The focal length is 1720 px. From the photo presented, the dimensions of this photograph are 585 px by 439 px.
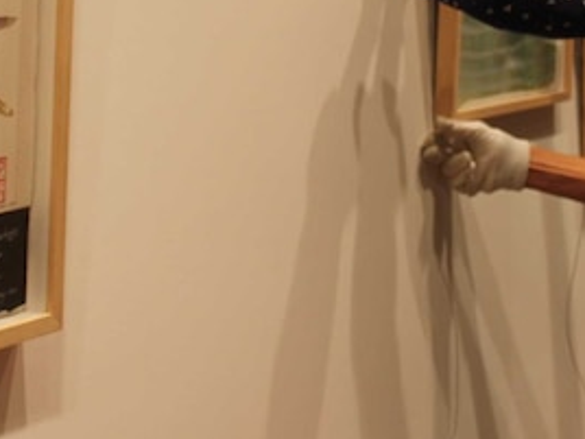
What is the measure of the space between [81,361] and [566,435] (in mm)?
1315

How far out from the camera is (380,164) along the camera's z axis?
7.34 ft

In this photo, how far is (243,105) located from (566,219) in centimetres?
100

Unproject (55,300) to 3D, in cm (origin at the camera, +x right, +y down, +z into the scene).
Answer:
(-22, 7, 158)

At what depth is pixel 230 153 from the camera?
192cm

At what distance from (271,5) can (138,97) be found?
29cm

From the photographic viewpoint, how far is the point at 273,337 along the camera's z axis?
204 centimetres

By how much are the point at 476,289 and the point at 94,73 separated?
3.17 feet

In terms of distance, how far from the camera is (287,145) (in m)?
2.03

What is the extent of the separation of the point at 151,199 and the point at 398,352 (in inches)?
24.6

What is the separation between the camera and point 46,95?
60.6 inches

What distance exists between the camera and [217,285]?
1.92 meters

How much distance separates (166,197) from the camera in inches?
71.8

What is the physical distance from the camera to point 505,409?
8.59 ft

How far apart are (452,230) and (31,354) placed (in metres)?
0.91

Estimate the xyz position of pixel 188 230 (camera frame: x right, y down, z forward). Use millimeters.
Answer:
(-111, 11, 1861)

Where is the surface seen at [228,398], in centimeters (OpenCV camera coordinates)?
(-7, 20, 196)

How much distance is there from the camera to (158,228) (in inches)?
71.4
